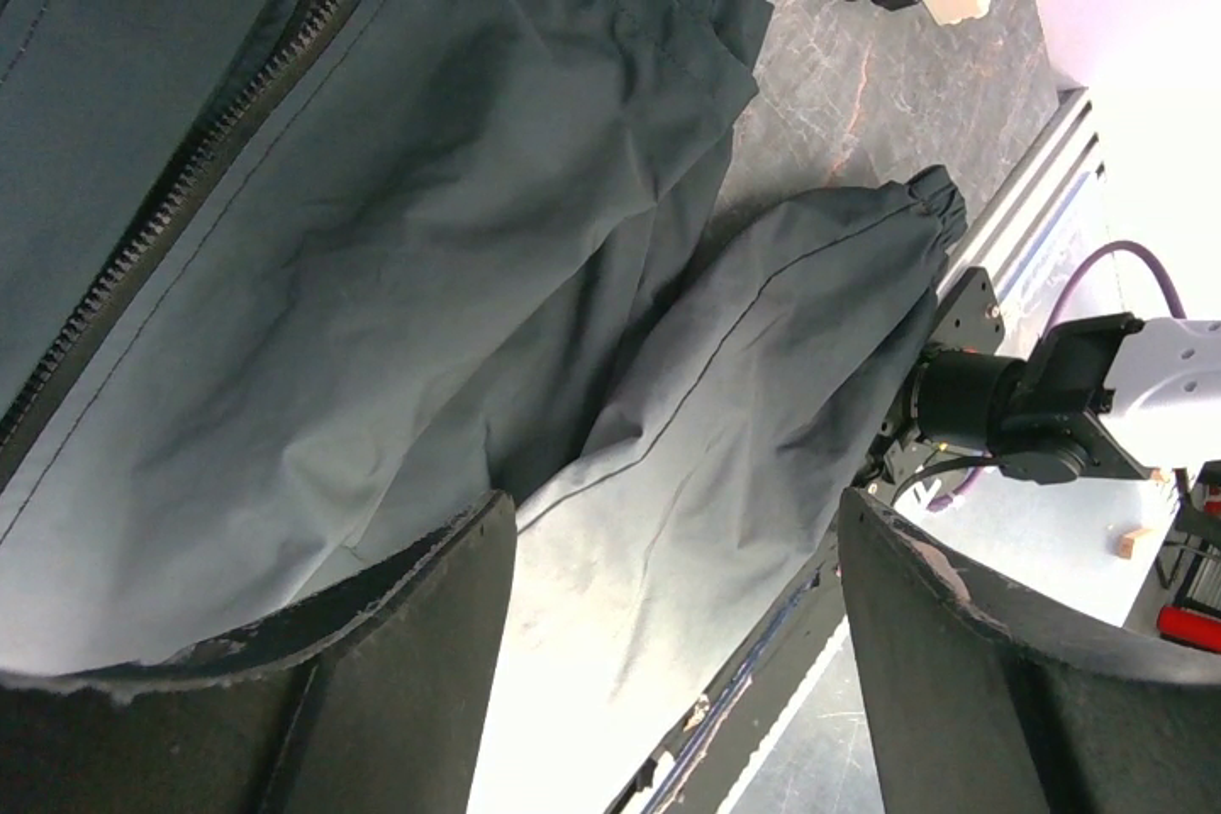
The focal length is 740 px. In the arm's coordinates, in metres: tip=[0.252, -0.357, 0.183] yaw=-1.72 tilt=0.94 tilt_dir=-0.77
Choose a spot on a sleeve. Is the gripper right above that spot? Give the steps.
Sleeve: pixel (750, 390)
Spot straight below the gripper: (435, 415)
Gap right in the image ≈ 0.159 m
Gap up in the image ≈ -0.006 m (measured in the arm's xy plane; from this camera angle, the point appears above the landing spot)
Image right, in the arm's axes = (cos(yaw), sin(yaw)) = (cos(-1.72), sin(-1.72)) = (-0.149, -0.989)
Image up, in the arm's axes = (-sin(yaw), cos(yaw)) = (0.989, -0.149)
Move = gap right × image right + gap up × image up = 0.159 × (-0.149, -0.989) + (-0.006) × (0.989, -0.149) = (-0.030, -0.156) m
Target = tip + move = (0.252, -0.357) + (-0.030, -0.156) = (0.222, -0.513) m
Distance to move = √((-0.030)² + (-0.156)²) = 0.159 m
Lined up (within 0.02 m)? 0.159 ≥ 0.02, so no
